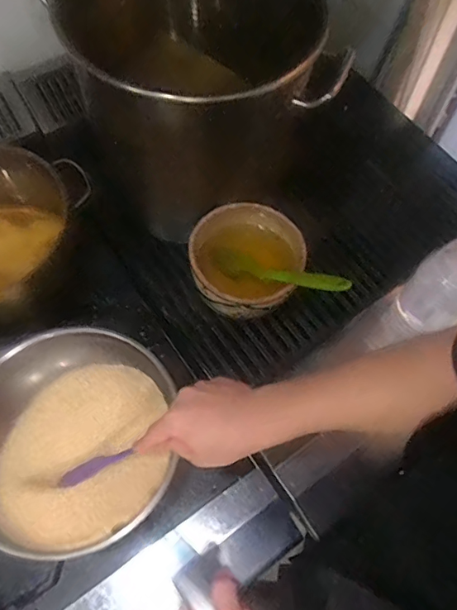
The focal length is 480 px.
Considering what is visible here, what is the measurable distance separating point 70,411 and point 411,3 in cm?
90.7

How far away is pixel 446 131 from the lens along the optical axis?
157.1 cm

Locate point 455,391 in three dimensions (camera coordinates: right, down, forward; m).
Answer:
(0.191, 0.073, 0.401)

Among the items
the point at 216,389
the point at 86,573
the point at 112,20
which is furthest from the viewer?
the point at 112,20

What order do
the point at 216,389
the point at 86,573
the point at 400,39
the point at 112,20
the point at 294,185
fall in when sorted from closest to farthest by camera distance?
the point at 216,389, the point at 86,573, the point at 112,20, the point at 294,185, the point at 400,39

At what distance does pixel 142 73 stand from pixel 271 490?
0.60 metres

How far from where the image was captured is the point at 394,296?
0.74 metres

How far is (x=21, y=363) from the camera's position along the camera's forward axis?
0.61m

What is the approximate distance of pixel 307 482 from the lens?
0.61 m

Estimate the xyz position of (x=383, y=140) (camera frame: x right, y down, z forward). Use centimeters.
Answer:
(26.0, -27.4, 79.6)

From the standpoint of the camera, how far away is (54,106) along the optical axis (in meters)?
0.76

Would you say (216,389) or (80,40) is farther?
(80,40)

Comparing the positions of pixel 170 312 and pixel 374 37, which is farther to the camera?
pixel 374 37

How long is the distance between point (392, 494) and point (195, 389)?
0.938 feet

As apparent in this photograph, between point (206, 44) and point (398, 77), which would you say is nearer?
point (206, 44)

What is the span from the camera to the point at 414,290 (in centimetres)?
71.5

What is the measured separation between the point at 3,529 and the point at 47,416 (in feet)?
0.43

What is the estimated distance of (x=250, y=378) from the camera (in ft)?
2.19

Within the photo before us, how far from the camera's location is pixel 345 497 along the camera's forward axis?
59.3cm

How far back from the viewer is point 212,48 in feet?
2.19

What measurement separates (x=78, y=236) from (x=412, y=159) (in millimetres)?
560

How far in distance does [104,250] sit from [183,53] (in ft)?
0.97

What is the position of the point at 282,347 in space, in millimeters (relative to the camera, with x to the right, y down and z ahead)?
(78, 62, 692)
